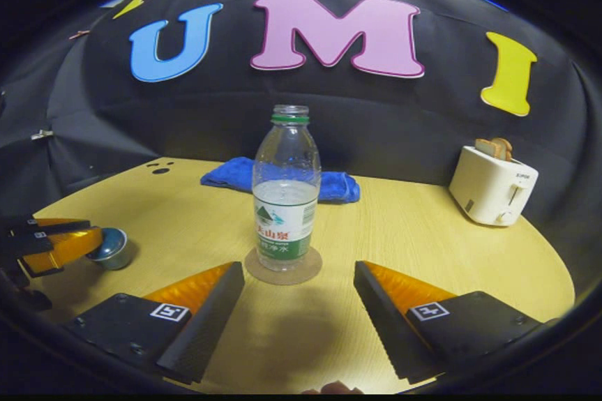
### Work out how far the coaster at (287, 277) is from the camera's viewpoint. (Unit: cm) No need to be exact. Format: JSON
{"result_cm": 22}

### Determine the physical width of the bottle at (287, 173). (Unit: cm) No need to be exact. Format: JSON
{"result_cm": 6}

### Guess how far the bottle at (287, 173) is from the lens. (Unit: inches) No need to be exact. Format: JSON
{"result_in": 7}

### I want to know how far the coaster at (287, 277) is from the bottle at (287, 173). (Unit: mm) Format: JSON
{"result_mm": 127}

